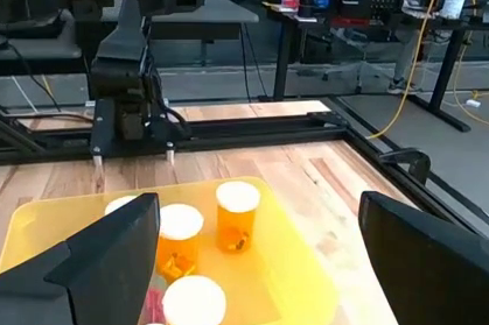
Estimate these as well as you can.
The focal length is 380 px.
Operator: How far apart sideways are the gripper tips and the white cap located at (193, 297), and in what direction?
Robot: Left: 3.6 cm.
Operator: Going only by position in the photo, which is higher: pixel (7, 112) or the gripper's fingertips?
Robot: Pixel (7, 112).
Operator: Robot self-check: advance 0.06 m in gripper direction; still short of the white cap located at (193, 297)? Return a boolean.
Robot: True
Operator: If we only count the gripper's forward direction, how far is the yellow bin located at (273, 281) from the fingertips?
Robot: Roughly 20.1 cm.
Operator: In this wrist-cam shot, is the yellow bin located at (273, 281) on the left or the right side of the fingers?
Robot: Right.
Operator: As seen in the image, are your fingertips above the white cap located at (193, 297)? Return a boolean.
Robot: True.
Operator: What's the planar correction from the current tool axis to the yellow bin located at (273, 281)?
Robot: Right: 3.4 cm, then down: 20.1 cm.
